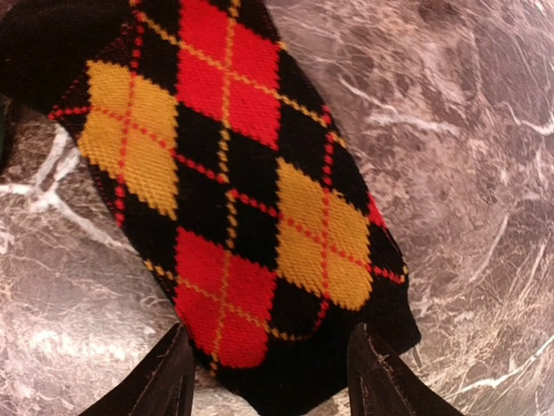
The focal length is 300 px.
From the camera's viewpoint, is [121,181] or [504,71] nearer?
[121,181]

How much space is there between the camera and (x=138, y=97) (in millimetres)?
81

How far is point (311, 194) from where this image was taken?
0.307 ft

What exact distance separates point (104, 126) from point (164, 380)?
75 millimetres

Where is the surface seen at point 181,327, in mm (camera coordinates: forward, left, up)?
(85, 28, -37)

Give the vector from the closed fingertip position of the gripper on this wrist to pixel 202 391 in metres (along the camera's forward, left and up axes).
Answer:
(0.003, 0.026, -0.018)

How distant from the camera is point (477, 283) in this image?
11.7 cm

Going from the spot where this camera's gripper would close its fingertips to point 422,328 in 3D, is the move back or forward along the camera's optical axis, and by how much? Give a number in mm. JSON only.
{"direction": "forward", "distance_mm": 19}

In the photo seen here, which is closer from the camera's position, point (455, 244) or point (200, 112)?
point (200, 112)

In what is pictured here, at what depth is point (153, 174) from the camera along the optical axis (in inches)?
3.16

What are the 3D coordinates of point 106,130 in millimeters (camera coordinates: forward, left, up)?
(78, 49, 23)

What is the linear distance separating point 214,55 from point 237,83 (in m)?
0.012

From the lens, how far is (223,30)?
3.23 inches

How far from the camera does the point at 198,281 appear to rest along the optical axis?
0.087 meters

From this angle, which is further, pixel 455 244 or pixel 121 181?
pixel 455 244

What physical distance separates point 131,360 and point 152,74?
9.9 cm

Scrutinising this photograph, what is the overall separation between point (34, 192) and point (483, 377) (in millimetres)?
241

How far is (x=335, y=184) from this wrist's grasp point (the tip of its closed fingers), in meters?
0.063

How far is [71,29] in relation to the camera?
6.6 cm

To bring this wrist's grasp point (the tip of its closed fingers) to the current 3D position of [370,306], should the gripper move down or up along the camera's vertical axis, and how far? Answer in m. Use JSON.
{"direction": "up", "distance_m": 0.017}

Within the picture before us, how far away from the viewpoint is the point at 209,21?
0.263 ft

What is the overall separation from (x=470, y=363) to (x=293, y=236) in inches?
5.19

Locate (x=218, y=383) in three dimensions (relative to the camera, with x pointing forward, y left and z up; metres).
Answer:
(0.097, 0.019, -0.066)

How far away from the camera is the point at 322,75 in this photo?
0.320 feet

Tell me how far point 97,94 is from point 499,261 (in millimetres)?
189
